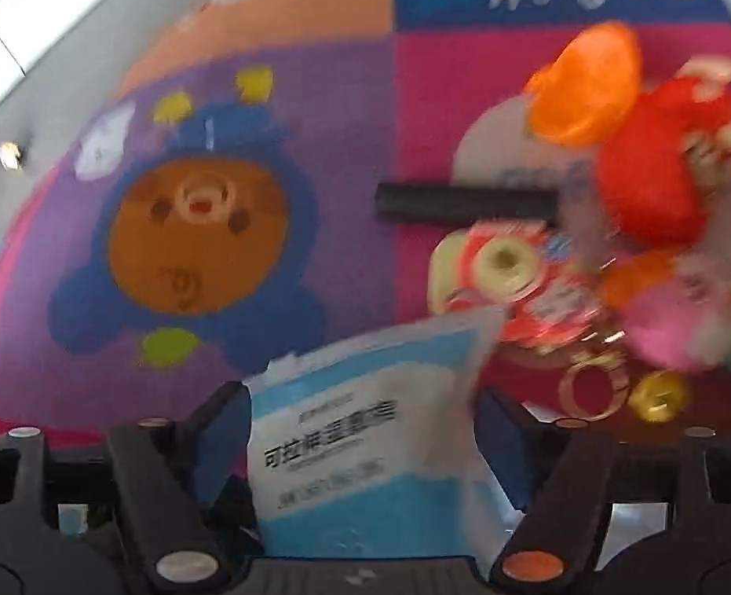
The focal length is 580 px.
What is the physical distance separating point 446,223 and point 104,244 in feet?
0.51

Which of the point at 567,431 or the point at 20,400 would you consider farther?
the point at 20,400

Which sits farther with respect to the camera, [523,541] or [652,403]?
[652,403]

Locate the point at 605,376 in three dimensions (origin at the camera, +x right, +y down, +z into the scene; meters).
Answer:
(0.084, 0.029, 0.193)

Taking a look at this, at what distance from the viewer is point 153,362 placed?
0.23 meters

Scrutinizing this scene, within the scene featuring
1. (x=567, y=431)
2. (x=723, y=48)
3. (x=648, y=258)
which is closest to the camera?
(x=567, y=431)

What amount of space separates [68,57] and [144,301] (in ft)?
4.47

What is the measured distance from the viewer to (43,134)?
3.756 feet

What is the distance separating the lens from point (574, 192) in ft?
0.70

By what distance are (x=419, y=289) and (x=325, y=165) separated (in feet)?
0.24

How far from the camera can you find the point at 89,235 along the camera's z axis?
255 millimetres

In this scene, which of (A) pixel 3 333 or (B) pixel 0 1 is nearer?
(A) pixel 3 333

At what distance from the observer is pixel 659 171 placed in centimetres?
18.0

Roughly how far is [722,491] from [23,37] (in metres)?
1.65

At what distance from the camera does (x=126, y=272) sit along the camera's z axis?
24.4cm

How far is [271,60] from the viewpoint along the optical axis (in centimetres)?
27.8

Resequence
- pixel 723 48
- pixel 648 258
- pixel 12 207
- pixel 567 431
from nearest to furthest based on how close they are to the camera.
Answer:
pixel 567 431 < pixel 648 258 < pixel 723 48 < pixel 12 207

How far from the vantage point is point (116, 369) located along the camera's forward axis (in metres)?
0.23

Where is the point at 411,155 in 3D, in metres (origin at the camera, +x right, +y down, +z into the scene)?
(0.020, -0.062, 0.249)

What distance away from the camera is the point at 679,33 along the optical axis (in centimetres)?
24.6

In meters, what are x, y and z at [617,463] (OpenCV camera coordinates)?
(0.038, 0.026, 0.081)

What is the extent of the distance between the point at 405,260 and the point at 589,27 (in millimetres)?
156

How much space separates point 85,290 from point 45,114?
3.923 ft
